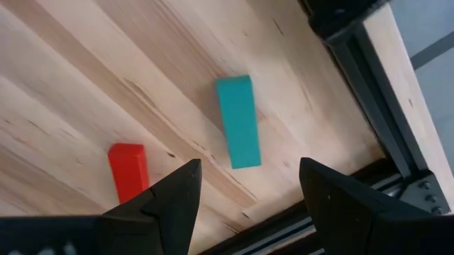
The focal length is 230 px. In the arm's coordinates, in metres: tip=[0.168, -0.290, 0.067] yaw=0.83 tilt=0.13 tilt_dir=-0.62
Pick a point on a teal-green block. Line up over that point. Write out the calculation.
Teal-green block: at (235, 93)
Going straight down, the gripper lands at: (245, 114)
Gap right in the image ~ -0.006 m
Gap up in the image ~ 0.016 m
Image right, in the arm's axes = (cos(yaw), sin(yaw)) = (cos(0.83), sin(0.83)) = (0.675, 0.738)
Image up, in the arm's axes = (-sin(yaw), cos(yaw)) = (-0.738, 0.675)
Move = gap right * image right + gap up * image up = -0.006 * (0.675, 0.738) + 0.016 * (-0.738, 0.675) = (-0.016, 0.006) m
New position = tip + move = (0.168, -0.290) + (-0.016, 0.006) = (0.152, -0.284) m
Distance to move = sqrt((-0.016)**2 + 0.006**2) = 0.017 m
Lined up before moving (within 0.02 m)? 0.017 < 0.02, so yes
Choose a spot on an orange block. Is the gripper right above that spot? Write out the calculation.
Orange block: at (126, 154)
Going straight down, the gripper lands at: (245, 114)
Gap right in the image ~ -0.091 m
Gap up in the image ~ -0.035 m
Image right, in the arm's axes = (cos(yaw), sin(yaw)) = (cos(0.83), sin(0.83)) = (0.675, 0.738)
Image up, in the arm's axes = (-sin(yaw), cos(yaw)) = (-0.738, 0.675)
Move = gap right * image right + gap up * image up = -0.091 * (0.675, 0.738) + (-0.035) * (-0.738, 0.675) = (-0.036, -0.091) m
New position = tip + move = (0.168, -0.290) + (-0.036, -0.091) = (0.132, -0.381) m
Distance to move = sqrt((-0.036)**2 + (-0.091)**2) = 0.098 m
Lined up (within 0.02 m)? 0.098 >= 0.02, so no
